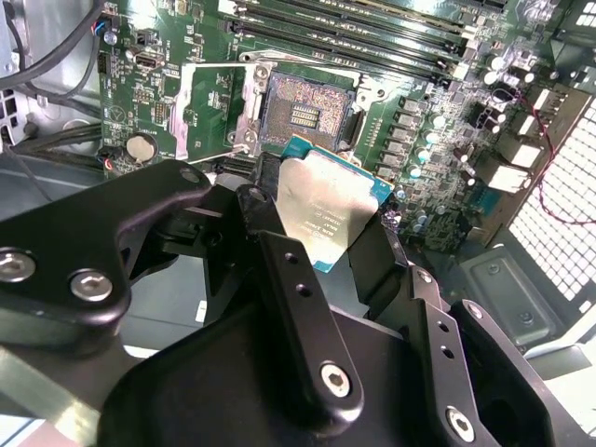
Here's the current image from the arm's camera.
**Question:** ok so the cpu cover seen at (203, 112) and the point at (235, 328), which one is further away from the camera in this shot
**Answer:** the cpu cover seen at (203, 112)

**Question:** What distance is there between the point at (39, 178) and the cpu cover seen at (203, 112)?
**Answer:** 13.8 centimeters

**Question:** Where along the depth axis is the point at (358, 208), counting from the camera?
**Answer:** 14.4 centimeters

